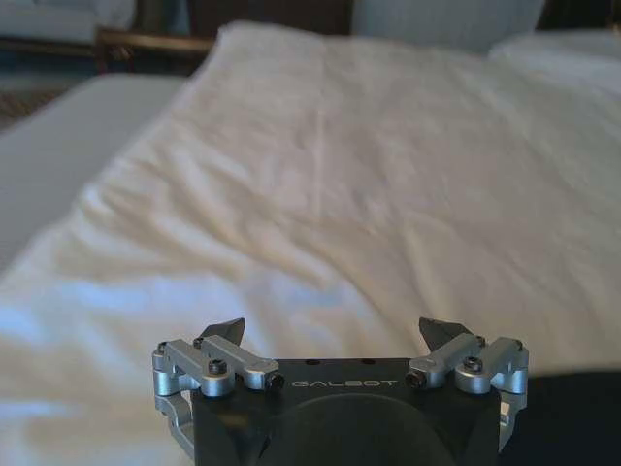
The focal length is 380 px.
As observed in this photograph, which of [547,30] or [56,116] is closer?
[56,116]

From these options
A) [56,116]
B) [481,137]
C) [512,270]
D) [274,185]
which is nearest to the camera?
[512,270]

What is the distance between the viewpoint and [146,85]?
1354mm

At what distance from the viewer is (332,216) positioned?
0.44m

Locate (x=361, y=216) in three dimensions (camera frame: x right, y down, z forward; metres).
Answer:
(0.057, -0.026, 0.446)

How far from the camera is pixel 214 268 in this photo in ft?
1.14

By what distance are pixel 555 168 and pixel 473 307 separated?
0.40 metres

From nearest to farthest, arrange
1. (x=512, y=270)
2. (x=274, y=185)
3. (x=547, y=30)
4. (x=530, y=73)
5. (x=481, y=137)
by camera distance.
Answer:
1. (x=512, y=270)
2. (x=274, y=185)
3. (x=481, y=137)
4. (x=530, y=73)
5. (x=547, y=30)

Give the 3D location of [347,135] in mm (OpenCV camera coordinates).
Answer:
(58, -168, 625)

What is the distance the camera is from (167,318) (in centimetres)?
31.0

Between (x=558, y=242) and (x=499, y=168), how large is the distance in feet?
0.58

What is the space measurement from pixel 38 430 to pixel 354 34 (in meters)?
3.41

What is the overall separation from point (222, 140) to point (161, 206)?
0.612 feet

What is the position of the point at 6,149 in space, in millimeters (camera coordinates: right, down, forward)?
(-722, -211, 895)

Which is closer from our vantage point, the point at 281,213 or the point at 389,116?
the point at 281,213

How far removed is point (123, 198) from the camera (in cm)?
44.1

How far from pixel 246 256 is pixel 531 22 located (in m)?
3.76

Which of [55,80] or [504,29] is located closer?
[55,80]

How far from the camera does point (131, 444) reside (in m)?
0.24

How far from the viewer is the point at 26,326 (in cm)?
29.8

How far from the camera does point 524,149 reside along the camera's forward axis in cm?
65.9

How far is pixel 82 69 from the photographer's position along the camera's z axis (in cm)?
292.3

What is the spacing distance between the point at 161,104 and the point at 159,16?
6.321 feet
